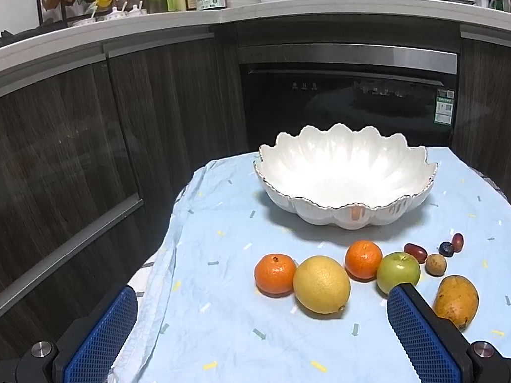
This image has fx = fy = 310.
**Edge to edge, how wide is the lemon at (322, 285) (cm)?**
5

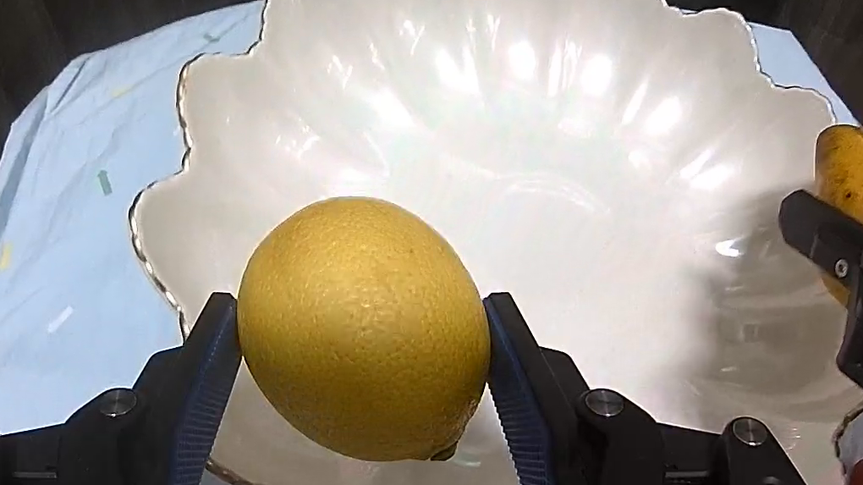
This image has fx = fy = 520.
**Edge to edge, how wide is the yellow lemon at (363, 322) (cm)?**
5

